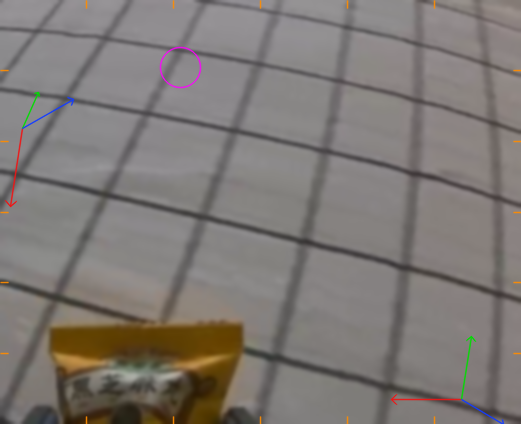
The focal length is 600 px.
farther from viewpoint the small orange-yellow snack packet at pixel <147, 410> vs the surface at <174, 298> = the surface at <174, 298>
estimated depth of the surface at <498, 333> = 21 cm
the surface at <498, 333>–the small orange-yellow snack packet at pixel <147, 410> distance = 14 cm
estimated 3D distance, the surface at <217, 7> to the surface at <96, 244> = 16 cm
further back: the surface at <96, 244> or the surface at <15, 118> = the surface at <15, 118>
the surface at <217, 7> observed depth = 31 cm
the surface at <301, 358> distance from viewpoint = 20 cm
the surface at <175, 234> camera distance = 22 cm
